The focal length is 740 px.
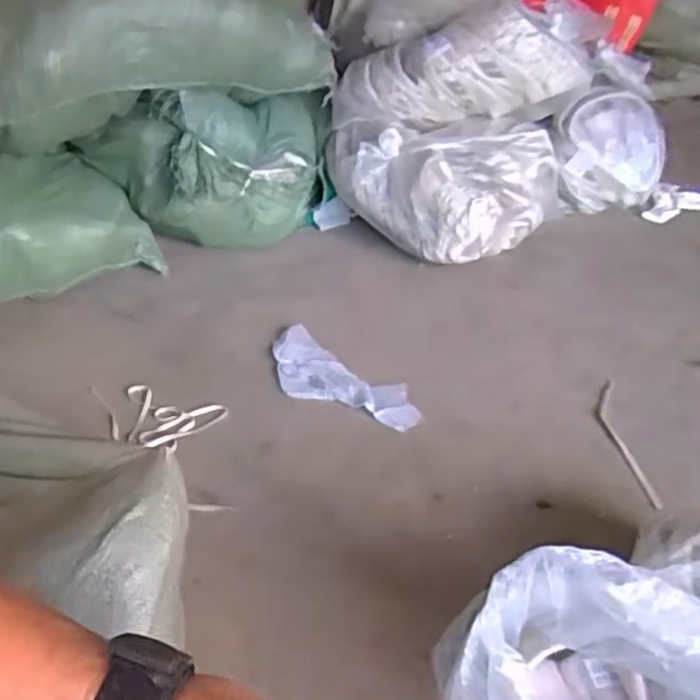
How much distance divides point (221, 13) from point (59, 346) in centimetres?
68.2

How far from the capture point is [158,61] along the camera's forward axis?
1.346 meters

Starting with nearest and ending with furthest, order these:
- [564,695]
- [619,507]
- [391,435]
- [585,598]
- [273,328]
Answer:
1. [585,598]
2. [564,695]
3. [619,507]
4. [391,435]
5. [273,328]

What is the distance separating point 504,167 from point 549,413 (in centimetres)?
56.4

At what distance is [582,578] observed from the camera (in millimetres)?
619

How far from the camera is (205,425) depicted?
1079 mm

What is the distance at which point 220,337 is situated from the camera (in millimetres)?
1306

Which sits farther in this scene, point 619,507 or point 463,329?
point 463,329

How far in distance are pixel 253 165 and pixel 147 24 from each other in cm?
32.3

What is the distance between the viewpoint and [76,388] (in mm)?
1120

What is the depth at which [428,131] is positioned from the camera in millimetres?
1597

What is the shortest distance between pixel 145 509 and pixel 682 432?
74.5cm

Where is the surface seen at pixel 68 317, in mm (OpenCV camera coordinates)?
(-538, -62, 1337)

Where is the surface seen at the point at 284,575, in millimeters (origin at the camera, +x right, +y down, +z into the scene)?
(-81, 265, 857)

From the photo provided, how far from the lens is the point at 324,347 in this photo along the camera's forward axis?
1293mm

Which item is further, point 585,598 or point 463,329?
point 463,329

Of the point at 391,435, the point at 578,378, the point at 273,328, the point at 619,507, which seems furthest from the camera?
the point at 273,328

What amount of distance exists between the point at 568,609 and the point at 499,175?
1.008 m

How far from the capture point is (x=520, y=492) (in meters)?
1.005

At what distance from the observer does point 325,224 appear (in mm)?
1650

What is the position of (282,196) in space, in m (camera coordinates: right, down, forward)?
(-0.145, -0.308, 1.498)

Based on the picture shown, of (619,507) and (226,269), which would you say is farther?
(226,269)

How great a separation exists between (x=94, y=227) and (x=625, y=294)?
3.173ft
